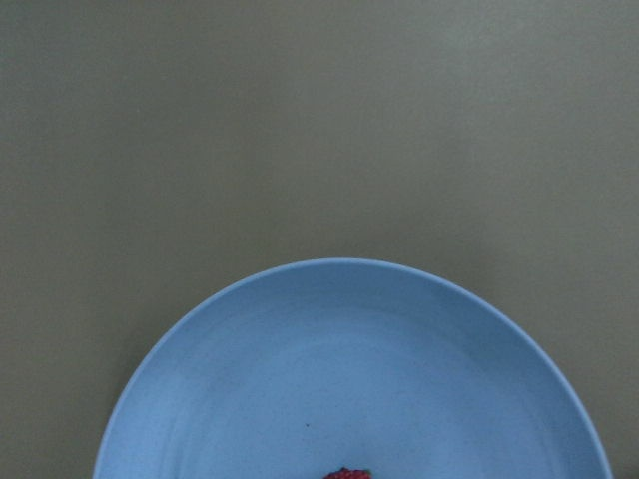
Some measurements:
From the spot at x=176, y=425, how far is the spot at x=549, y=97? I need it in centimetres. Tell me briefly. As the crow flies, the spot at x=176, y=425 to the spot at x=549, y=97 is 24.7 centimetres.
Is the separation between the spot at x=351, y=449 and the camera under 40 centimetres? yes
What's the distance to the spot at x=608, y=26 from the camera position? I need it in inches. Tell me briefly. The distance from the camera to the spot at x=608, y=26 is 9.5 inches.
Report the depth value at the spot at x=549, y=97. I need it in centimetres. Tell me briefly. Along the camera's viewing axis, the spot at x=549, y=97 is 23.9 centimetres out.
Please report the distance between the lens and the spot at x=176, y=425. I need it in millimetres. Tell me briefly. The camera is separated from the spot at x=176, y=425 by 215 millimetres.
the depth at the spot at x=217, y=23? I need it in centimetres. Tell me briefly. Measured from the camera, the spot at x=217, y=23 is 26.8 centimetres away.
